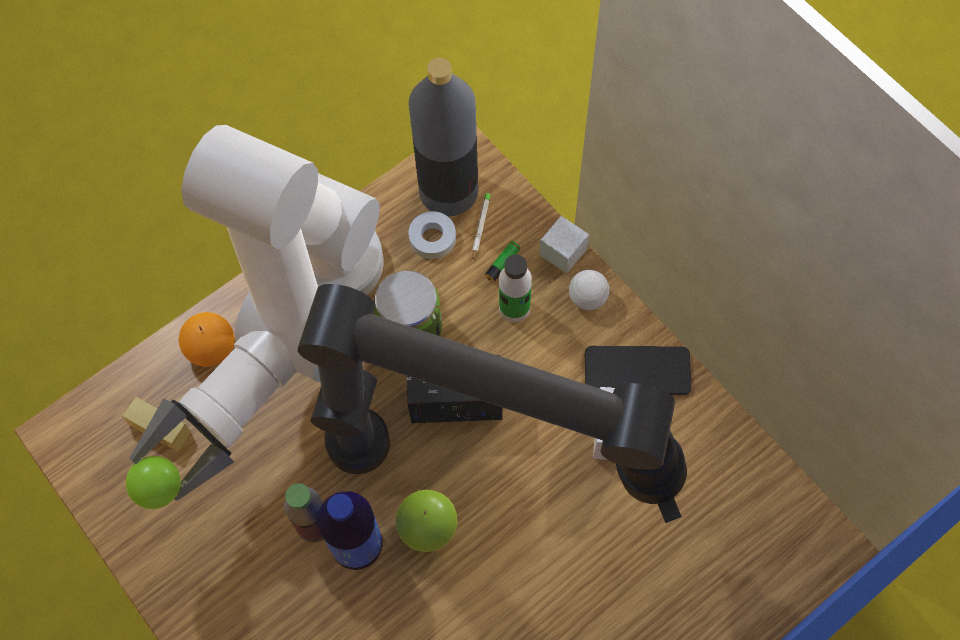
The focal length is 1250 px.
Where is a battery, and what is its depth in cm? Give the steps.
Location: (499, 261)
Endpoints: (488, 279), (516, 243)
Size in the image = √((516 - 488)² + (279 - 243)²) = 46 px
Actual size ≈ 6.8 cm
Depth = focal length · actual size / size in the image = 1250 · 6.8 / 46 = 184.8 cm
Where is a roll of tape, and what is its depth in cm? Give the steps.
Location: (431, 223)
Endpoints: (409, 235), (455, 235)
Size in the image = 455 - 409 = 46 px
Actual size ≈ 6.6 cm
Depth = focal length · actual size / size in the image = 1250 · 6.6 / 46 = 179.3 cm
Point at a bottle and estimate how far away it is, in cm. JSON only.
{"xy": [515, 289], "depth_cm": 167.3}
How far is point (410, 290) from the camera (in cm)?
167.4
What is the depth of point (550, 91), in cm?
289.6
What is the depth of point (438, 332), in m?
1.73
